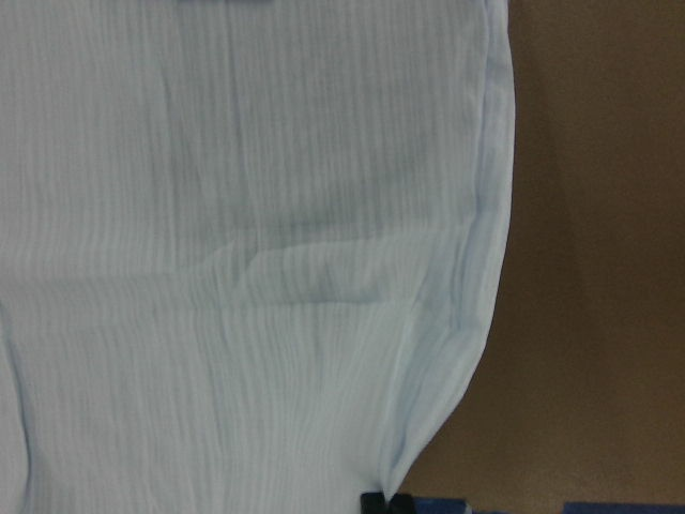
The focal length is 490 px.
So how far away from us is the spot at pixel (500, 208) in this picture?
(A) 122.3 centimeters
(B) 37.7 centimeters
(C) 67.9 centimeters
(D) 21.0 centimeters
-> (D) 21.0 centimeters
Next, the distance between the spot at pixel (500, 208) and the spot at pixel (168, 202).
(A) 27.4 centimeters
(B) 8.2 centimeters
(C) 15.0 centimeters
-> (C) 15.0 centimeters
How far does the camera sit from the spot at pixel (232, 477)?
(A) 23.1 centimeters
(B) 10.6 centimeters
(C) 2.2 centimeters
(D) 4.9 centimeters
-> (A) 23.1 centimeters
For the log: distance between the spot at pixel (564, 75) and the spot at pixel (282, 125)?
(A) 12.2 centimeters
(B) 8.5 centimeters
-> (A) 12.2 centimeters
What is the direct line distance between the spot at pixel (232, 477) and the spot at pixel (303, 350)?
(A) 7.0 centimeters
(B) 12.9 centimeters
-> (A) 7.0 centimeters
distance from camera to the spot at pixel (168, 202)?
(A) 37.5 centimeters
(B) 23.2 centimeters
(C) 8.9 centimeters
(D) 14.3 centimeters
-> (B) 23.2 centimeters
